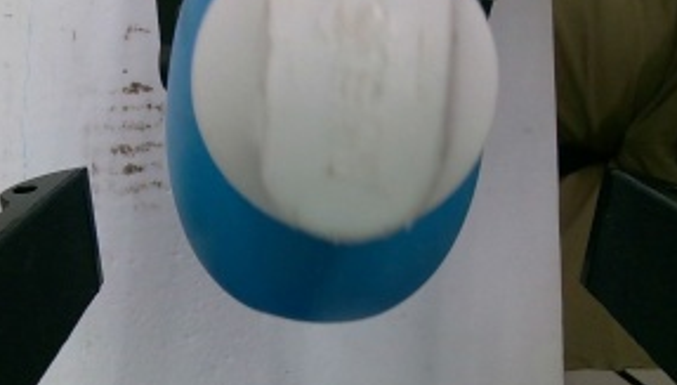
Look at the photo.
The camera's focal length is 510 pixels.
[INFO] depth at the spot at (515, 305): 295 mm.
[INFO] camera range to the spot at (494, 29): 302 mm.
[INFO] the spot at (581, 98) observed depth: 461 mm.
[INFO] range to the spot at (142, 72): 277 mm.
